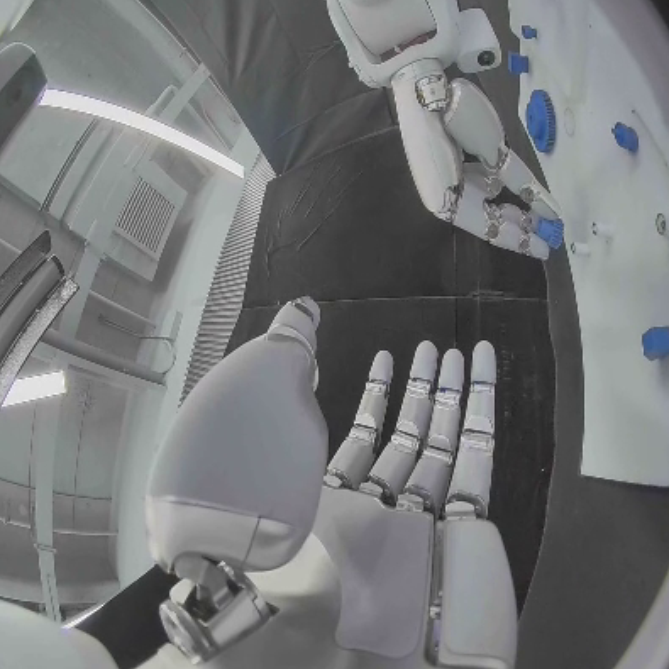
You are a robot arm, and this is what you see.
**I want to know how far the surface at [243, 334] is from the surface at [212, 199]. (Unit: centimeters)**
Best guess: 157.2 centimeters.

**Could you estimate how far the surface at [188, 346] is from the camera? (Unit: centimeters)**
The surface at [188, 346] sits about 141.7 centimeters away.

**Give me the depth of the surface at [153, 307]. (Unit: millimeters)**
Looks like 1825 millimeters.

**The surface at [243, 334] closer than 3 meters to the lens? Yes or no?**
yes

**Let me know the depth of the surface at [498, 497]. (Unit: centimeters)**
42.0 centimeters.

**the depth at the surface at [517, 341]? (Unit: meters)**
The camera is 0.531 meters from the surface at [517, 341].

